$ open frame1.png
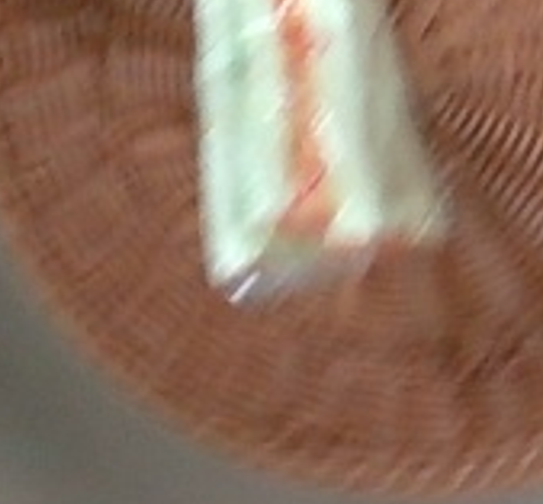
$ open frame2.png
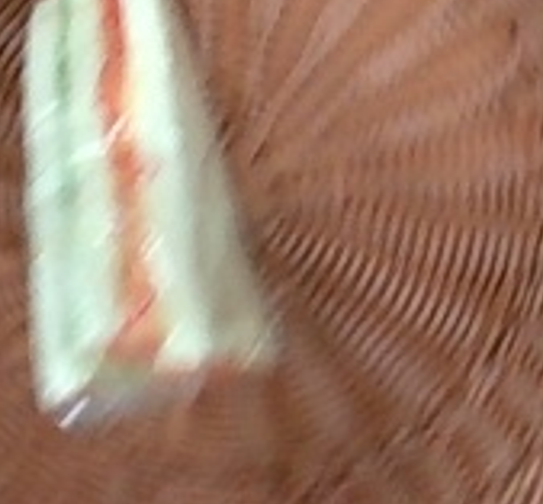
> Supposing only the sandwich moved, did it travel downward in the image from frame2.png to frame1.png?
No
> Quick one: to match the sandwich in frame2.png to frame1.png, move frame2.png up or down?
Up
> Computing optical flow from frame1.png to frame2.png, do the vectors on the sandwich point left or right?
Left
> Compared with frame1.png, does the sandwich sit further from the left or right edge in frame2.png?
Right
